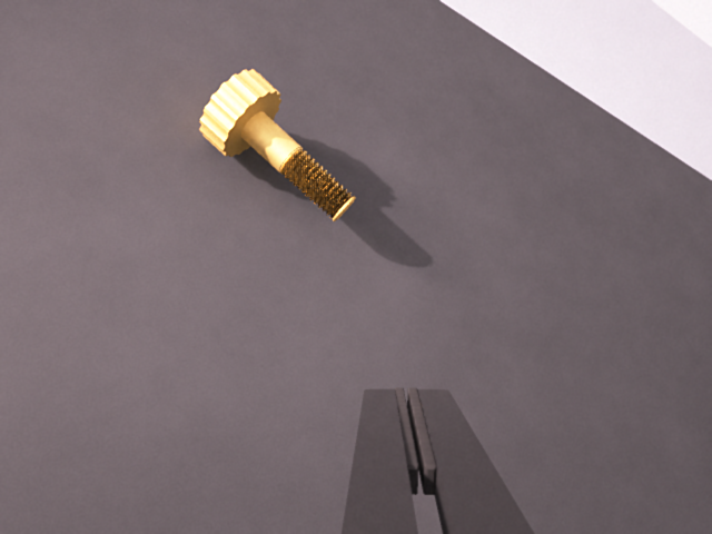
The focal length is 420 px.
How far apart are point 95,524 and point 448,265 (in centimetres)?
19.0

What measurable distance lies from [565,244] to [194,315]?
0.811 ft

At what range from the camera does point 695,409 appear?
279 mm

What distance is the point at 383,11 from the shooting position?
315 mm

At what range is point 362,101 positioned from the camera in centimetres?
26.4

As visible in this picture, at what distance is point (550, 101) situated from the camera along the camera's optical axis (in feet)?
1.208

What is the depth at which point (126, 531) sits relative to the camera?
0.438 ft

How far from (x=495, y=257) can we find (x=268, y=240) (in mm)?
140

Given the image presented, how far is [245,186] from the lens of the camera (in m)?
0.204

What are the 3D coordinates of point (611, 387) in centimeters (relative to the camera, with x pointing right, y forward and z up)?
(15.4, 25.4, -7.3)

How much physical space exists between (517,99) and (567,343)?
20.5cm

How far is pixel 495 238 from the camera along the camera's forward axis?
265mm

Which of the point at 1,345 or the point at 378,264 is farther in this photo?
the point at 378,264

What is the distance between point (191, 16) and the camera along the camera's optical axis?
23.4 centimetres

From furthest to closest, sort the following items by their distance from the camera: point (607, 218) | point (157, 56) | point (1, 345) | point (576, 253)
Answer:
point (607, 218)
point (576, 253)
point (157, 56)
point (1, 345)

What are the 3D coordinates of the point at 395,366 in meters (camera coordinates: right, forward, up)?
(0.019, 0.198, -0.047)

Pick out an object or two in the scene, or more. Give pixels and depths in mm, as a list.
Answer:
- bolt (251, 125): 188 mm

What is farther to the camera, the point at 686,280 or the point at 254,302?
the point at 686,280
